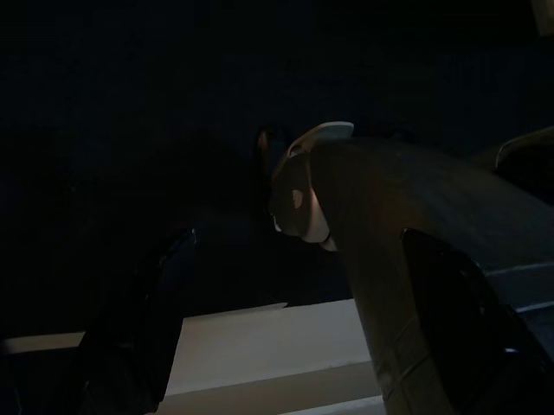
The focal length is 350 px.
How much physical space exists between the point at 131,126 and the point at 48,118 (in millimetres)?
120

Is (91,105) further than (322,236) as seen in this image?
Yes

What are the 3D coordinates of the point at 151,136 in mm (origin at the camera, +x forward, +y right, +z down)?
(581, -211, -117)

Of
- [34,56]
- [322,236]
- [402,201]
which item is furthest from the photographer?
[34,56]

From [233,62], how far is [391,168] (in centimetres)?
48.2

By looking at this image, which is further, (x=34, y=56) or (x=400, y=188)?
(x=34, y=56)

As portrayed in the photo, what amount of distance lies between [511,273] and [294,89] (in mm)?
551

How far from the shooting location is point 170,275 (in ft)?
0.299

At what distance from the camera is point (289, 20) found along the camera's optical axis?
0.576m

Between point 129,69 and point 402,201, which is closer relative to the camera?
point 402,201

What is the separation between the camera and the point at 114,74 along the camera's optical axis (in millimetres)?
551

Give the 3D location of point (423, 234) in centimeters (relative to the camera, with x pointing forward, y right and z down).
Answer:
(10.6, 4.3, 0.8)

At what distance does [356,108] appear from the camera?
2.085 feet

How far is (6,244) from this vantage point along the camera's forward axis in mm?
572

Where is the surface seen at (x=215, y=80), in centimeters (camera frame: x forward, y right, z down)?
(58.1, -10.5, -20.8)

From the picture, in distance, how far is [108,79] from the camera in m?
0.551

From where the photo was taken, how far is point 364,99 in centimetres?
63.3

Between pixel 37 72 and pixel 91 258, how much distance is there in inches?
11.94

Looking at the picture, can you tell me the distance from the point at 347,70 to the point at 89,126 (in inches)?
17.23

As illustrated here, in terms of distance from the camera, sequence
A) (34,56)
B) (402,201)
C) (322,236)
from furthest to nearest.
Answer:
(34,56)
(322,236)
(402,201)

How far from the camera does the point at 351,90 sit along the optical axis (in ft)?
2.044

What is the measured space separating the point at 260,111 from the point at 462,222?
0.518m

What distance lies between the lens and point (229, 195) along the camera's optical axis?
2.039ft
